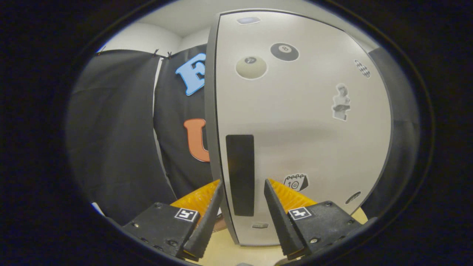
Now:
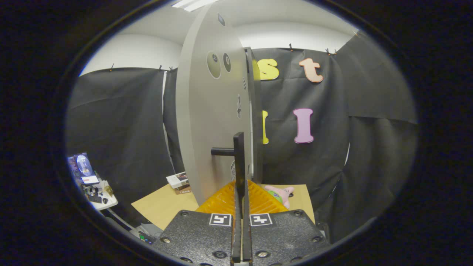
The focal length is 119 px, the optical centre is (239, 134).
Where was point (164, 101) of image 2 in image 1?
[157, 96]
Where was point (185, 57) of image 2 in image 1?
moved
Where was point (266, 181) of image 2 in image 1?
hidden
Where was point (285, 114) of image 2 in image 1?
hidden
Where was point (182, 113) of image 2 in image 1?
moved
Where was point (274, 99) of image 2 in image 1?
hidden
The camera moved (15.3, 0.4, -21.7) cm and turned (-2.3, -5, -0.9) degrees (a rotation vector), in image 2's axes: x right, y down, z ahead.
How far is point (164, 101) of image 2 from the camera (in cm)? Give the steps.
In image 1: (157, 96)
Lens distortion: too large to triangulate
Depth ≈ 110.9 cm
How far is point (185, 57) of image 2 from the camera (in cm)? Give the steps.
In image 1: it moved, so can't triangulate
Depth ≈ 8.4 cm
